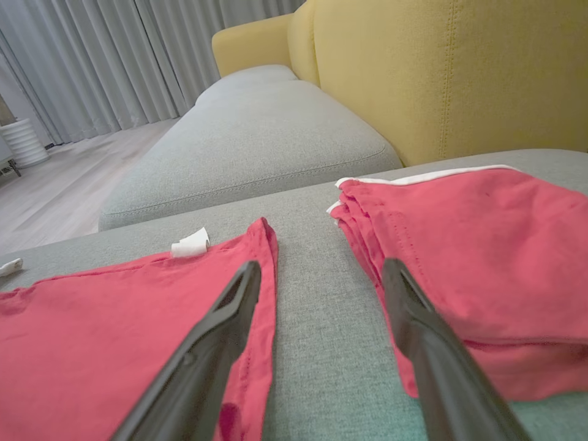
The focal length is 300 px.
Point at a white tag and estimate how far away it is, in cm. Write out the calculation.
Pixel: (190, 244)
Edges: (173, 256), (209, 237)
Apparent size = sqrt((209 - 173)**2 + (256 - 237)**2) = 41 px
True size ~ 3.0 cm
Distance = focal length * true size / apparent size = 300 * 3.0 / 41 = 22.0 cm
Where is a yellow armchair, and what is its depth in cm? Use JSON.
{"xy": [446, 73], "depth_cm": 42.6}
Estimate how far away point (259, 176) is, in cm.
50.2
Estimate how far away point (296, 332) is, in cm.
16.6
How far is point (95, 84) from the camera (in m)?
2.96
